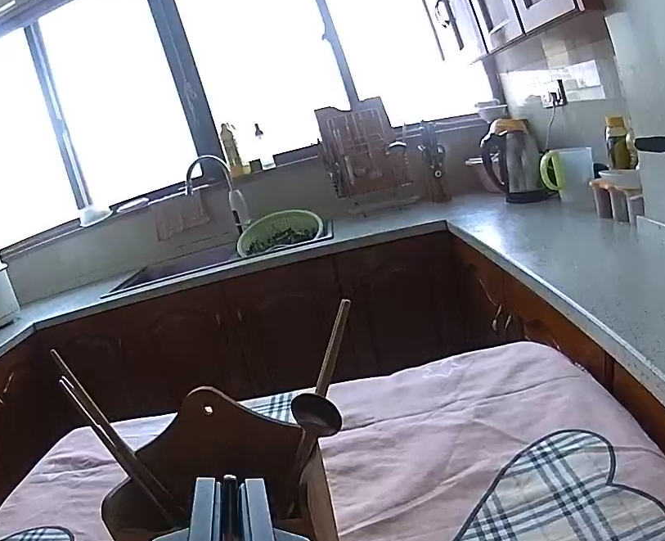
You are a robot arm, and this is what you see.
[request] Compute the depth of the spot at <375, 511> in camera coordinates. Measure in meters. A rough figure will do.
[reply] 0.4
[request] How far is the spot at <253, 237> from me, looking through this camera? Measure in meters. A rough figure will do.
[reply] 1.8
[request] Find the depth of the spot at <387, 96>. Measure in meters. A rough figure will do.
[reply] 2.1
